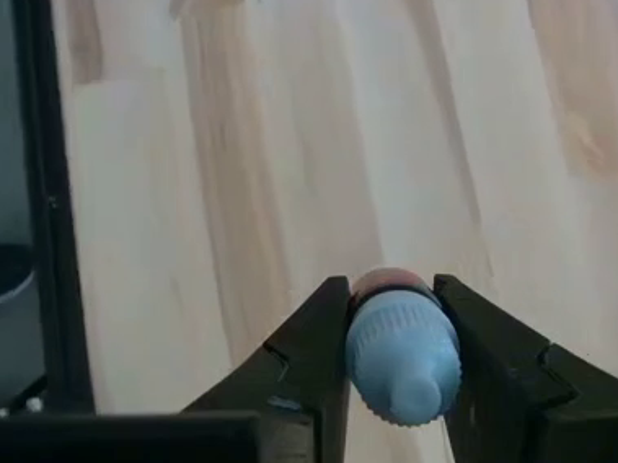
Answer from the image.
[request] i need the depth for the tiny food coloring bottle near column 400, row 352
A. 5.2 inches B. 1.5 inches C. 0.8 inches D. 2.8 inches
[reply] D. 2.8 inches
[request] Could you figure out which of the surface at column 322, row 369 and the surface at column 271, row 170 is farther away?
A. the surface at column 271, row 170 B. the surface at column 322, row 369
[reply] A. the surface at column 271, row 170
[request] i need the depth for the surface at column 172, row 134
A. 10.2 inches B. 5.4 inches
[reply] A. 10.2 inches
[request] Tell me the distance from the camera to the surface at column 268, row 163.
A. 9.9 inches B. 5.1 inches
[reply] A. 9.9 inches
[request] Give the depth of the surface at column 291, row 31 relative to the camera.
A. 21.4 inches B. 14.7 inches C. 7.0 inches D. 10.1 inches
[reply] D. 10.1 inches
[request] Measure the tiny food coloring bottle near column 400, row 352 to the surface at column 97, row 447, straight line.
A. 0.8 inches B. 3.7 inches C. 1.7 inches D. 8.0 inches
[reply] C. 1.7 inches
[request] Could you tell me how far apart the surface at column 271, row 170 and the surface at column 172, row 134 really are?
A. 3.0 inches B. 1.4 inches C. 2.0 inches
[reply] C. 2.0 inches
